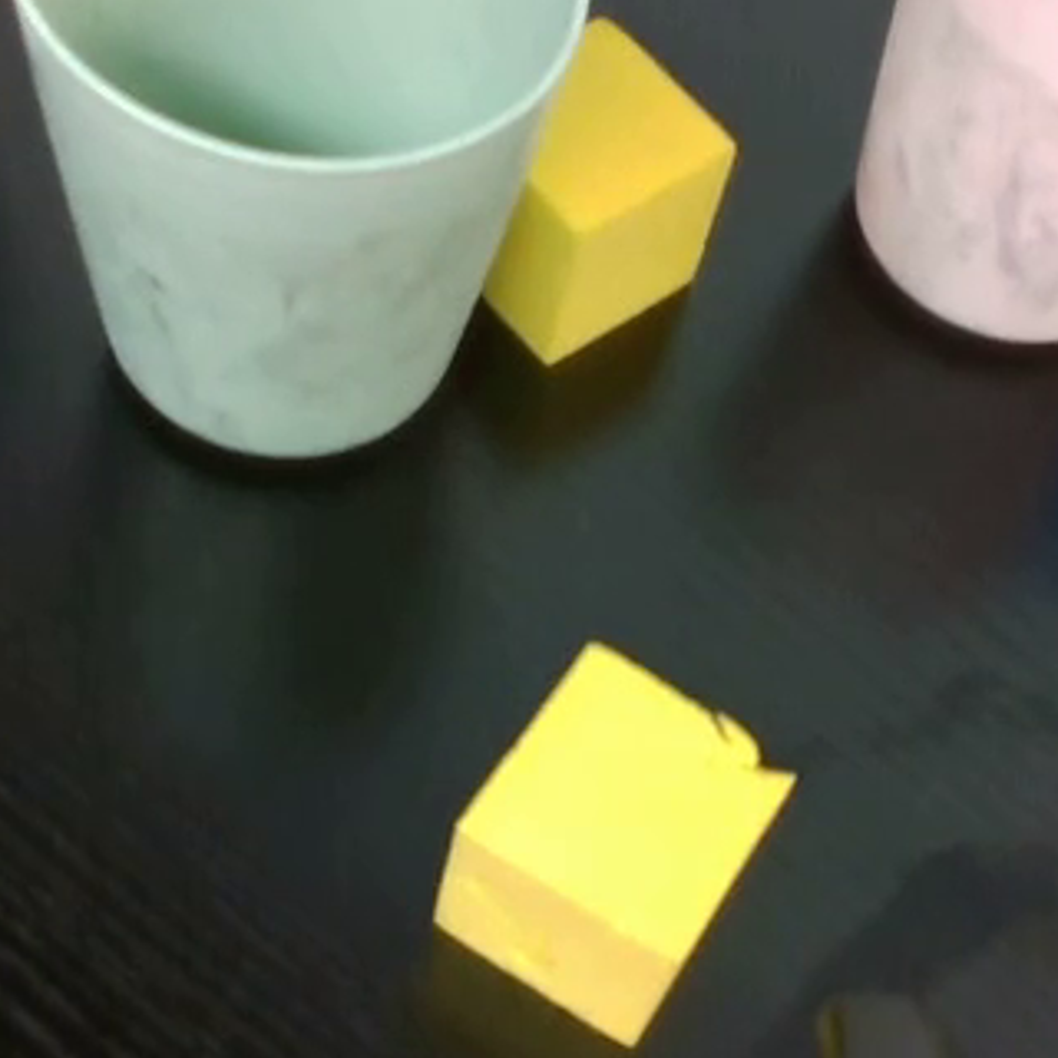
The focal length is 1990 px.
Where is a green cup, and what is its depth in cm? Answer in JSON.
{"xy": [295, 100], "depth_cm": 35.0}
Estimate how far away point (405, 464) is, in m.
0.349
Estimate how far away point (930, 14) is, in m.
0.340
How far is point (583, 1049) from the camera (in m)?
0.302
